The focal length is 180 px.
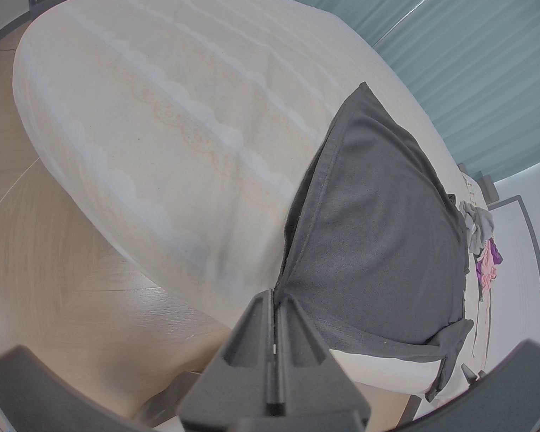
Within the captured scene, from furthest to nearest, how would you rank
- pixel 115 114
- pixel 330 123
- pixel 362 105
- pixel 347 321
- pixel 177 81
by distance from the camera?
pixel 362 105 > pixel 330 123 > pixel 347 321 > pixel 177 81 > pixel 115 114

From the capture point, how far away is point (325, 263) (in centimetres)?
13.8

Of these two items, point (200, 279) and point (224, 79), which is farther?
point (224, 79)

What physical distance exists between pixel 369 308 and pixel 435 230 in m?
0.238

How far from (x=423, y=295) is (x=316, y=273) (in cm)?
19.8

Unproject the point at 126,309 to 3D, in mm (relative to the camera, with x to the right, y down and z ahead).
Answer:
(-356, 239, 363)

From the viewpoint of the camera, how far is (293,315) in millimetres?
74

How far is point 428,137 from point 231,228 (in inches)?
32.66

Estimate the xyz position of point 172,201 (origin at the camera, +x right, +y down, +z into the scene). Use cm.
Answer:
(-5.8, -0.8, 10.1)

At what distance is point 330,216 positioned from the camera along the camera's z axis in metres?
0.149

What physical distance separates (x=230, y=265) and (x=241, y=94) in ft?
0.457

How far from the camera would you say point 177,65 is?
4.60 inches

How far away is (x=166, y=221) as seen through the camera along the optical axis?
0.099m

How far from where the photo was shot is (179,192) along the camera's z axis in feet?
0.338

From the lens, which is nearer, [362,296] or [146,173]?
[146,173]

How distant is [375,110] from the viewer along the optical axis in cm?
26.0

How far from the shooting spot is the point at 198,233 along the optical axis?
105 millimetres

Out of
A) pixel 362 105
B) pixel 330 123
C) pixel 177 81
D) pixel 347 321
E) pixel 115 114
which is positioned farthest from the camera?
pixel 362 105

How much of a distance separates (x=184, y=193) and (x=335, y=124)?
7.25 inches

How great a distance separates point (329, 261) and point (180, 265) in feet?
0.353

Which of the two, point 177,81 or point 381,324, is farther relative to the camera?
point 381,324

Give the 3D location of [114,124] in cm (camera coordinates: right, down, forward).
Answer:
(-10.2, -5.7, 8.9)

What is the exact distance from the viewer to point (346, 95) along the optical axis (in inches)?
9.68
